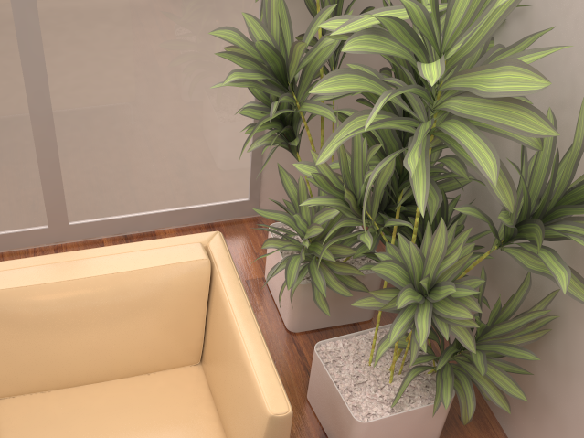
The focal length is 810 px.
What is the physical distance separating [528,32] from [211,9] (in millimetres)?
1305

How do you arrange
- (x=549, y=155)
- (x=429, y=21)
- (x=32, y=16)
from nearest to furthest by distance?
1. (x=429, y=21)
2. (x=549, y=155)
3. (x=32, y=16)

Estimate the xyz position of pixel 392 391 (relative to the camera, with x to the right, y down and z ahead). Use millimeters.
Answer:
(383, 655, 3048)

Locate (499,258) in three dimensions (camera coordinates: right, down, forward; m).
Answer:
(0.80, 0.16, 3.22)

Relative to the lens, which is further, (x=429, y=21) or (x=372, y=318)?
(x=372, y=318)

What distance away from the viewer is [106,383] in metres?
2.81

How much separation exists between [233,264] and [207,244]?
14 cm

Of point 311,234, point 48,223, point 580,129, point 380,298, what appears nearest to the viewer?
point 580,129

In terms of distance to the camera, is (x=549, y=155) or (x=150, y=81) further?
(x=150, y=81)

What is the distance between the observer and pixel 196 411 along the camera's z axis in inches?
108

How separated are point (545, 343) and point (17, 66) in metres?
2.35

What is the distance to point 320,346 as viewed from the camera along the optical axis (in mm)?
3206

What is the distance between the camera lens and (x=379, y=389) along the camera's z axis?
307cm

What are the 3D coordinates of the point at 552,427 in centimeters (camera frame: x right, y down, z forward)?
(96, 77, 298)

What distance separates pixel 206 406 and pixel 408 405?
0.77m

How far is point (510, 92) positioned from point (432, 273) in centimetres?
67

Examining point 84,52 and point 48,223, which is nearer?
point 84,52

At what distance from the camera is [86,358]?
107 inches

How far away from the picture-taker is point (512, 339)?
9.42 feet

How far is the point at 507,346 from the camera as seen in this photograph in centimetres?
279

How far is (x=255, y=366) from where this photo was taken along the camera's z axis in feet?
7.95

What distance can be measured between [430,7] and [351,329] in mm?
1926

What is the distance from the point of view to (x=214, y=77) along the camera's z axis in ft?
12.2
